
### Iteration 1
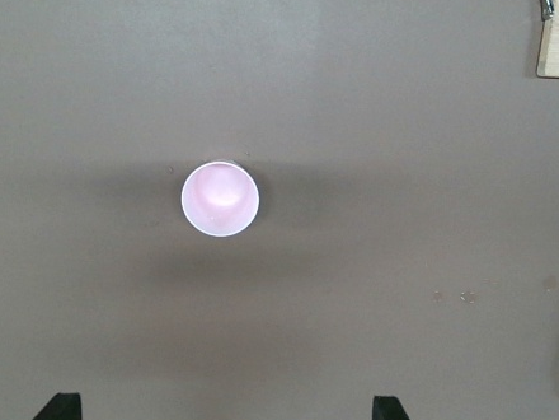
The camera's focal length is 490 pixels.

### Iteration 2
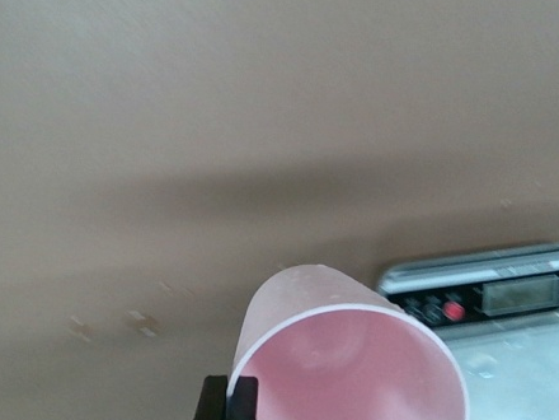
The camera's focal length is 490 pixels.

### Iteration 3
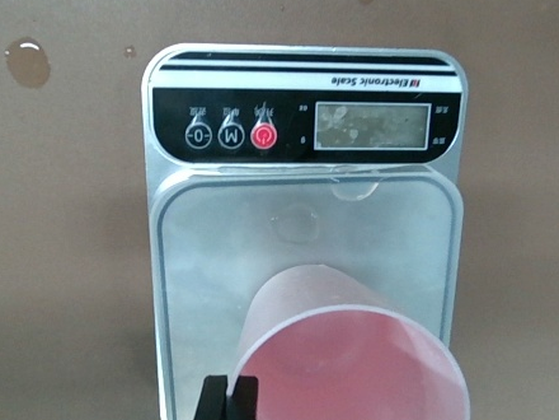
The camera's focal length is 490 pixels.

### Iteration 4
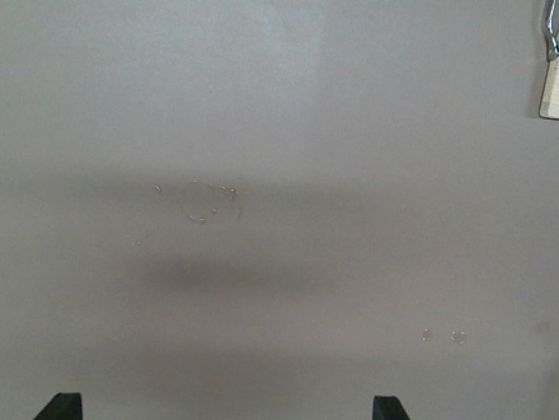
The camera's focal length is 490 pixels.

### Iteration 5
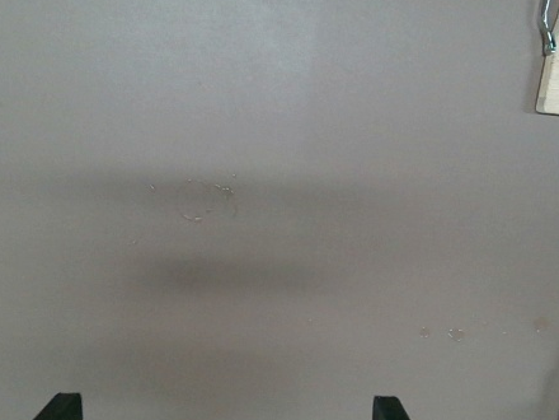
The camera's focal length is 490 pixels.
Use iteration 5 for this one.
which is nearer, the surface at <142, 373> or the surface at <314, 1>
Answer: surface at <314, 1>
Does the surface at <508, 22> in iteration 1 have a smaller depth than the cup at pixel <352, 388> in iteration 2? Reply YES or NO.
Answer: NO.
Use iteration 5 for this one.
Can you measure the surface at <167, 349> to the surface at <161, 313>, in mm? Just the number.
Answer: 46
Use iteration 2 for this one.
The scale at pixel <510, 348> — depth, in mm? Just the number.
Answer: 337
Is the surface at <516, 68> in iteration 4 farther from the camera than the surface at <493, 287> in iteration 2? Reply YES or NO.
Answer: YES.
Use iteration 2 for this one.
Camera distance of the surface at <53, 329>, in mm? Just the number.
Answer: 318
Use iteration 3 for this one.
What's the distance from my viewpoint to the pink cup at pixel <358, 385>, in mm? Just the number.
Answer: 213
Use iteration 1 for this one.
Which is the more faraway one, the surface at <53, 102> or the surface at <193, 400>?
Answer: surface at <193, 400>
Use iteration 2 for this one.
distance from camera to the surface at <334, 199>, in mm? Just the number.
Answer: 327
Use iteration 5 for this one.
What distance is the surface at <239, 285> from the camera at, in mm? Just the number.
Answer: 565
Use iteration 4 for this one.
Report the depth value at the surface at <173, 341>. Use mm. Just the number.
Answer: 575
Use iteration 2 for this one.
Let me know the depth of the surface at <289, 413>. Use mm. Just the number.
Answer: 207
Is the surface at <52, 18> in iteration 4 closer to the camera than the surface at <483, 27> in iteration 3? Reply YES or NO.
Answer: NO.
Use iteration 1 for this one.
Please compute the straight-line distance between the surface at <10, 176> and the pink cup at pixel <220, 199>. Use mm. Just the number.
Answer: 237
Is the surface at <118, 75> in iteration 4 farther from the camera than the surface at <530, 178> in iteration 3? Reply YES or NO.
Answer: YES.
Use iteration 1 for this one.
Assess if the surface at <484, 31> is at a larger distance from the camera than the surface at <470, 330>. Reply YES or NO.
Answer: NO.
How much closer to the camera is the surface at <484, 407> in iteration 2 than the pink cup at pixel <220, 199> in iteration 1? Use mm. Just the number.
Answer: 220
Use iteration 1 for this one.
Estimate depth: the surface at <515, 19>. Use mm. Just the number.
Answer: 549
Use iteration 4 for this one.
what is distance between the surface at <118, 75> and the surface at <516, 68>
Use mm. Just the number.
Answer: 422
